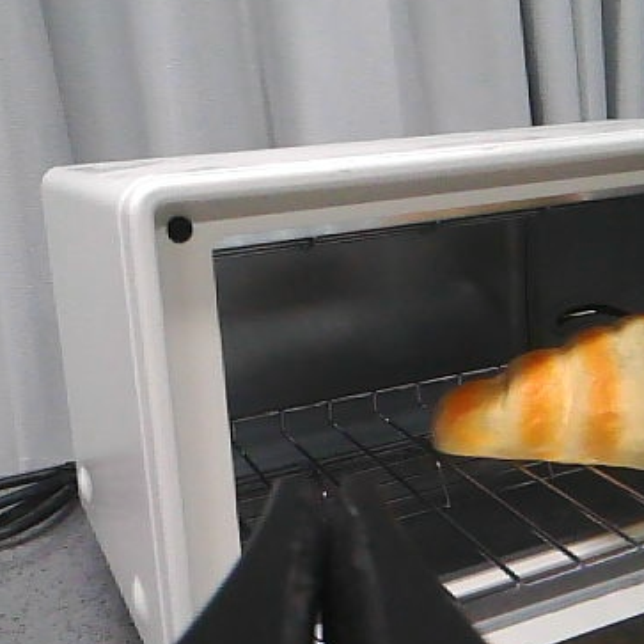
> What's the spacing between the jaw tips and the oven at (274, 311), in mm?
428 mm
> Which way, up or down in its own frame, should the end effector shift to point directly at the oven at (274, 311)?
Down
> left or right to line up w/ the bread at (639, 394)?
Right
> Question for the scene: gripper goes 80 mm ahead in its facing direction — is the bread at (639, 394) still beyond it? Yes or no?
Yes
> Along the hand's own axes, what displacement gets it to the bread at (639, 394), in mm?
Right: 119 mm / down: 76 mm / forward: 190 mm
